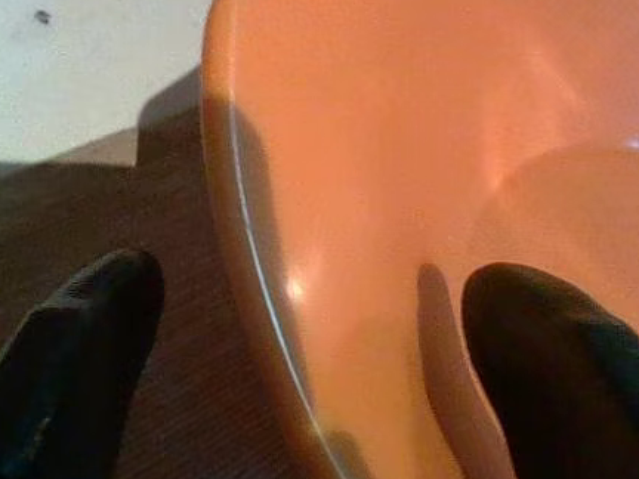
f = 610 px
### How far is the point at column 45, row 231 from the point at column 271, row 141 in inches? Reply in plain English.
The estimated distance from the point at column 271, row 141 to the point at column 45, row 231 is 2.7 inches.

### Looking at this photo, what's the depth of the point at column 179, row 9 in inches? Reply in plain English.
The distance from the camera to the point at column 179, row 9 is 7.3 inches.

### What's the distance to the point at column 271, row 141 from the camera position in inches? Reply in plain English.
The distance from the camera to the point at column 271, row 141 is 3.9 inches.

### Distance of the point at column 45, row 231 from the lens in inches? Reply in plain English.
The photo places the point at column 45, row 231 at a depth of 5.4 inches.

